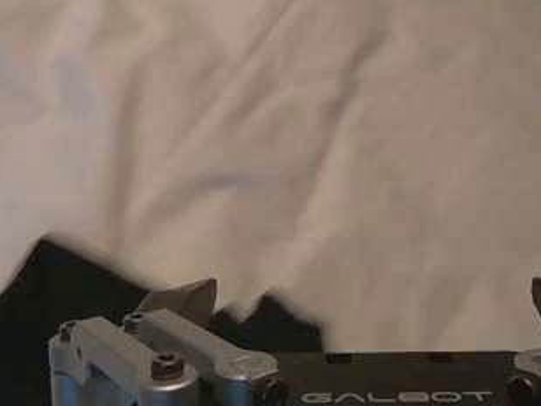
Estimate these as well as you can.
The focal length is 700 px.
The surface at (380,313) is at a depth of 49.6cm.
A string stretched from the surface at (165,94) to the surface at (503,14) would measure 67.3cm.
The range from the camera to the surface at (288,159) is 52.0cm.
